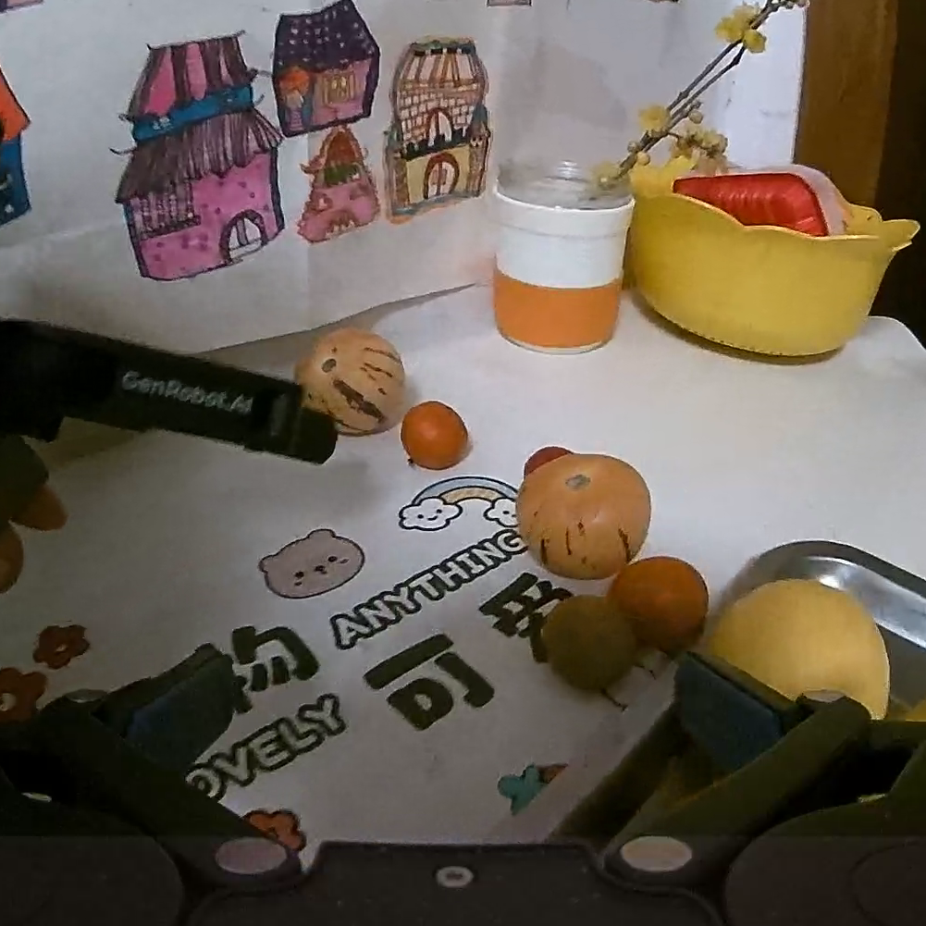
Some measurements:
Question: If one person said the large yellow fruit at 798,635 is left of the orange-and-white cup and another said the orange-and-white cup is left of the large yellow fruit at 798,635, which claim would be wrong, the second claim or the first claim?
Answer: the first claim

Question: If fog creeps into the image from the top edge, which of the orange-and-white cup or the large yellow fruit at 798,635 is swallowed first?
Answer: the orange-and-white cup

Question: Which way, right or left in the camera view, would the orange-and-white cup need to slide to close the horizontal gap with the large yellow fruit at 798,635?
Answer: right

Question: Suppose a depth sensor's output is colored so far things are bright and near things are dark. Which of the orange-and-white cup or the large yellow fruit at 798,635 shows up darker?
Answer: the large yellow fruit

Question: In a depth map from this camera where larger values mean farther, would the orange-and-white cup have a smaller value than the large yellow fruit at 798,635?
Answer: no

